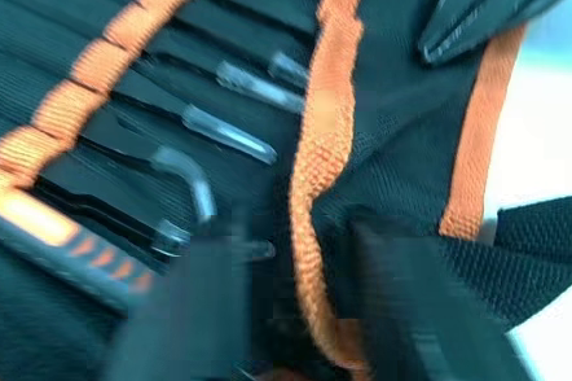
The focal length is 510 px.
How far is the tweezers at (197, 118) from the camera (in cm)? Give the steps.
Physical span ≈ 4.3 cm
Edge pixels: (121, 80), (276, 158)
Apparent span = √((276 − 121)² + (158 − 80)²) = 174 px
Depth = focal length × physical span / apparent span = 510 × 4.3 / 174 = 12.6 cm
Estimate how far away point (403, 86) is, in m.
0.130
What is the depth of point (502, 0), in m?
0.137
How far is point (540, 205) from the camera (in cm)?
9.9
